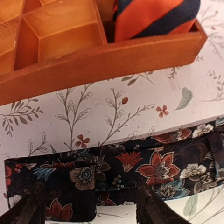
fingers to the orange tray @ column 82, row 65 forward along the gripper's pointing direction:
2.8 in.
